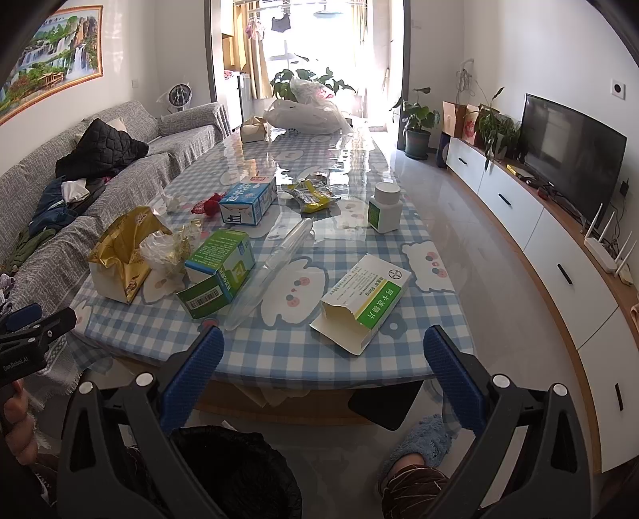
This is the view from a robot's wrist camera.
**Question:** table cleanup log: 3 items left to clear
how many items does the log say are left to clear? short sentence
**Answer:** The log says 3 items are left to clear.

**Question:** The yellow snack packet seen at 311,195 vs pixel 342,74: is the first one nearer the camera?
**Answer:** Yes.

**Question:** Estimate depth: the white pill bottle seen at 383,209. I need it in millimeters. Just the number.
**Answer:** 338

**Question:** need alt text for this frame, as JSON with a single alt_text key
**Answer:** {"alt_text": "Wrist-camera view of a living room table with a blue checked cloth, scattered with boxes, wrappers and a bottle, between a sofa and a TV cabinet."}

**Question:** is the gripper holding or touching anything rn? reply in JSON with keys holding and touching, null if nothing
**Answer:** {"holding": null, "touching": null}

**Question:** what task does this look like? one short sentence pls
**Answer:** It looks like someone is clearing packaging and clutter off a table, probably into the black-lined bin below.

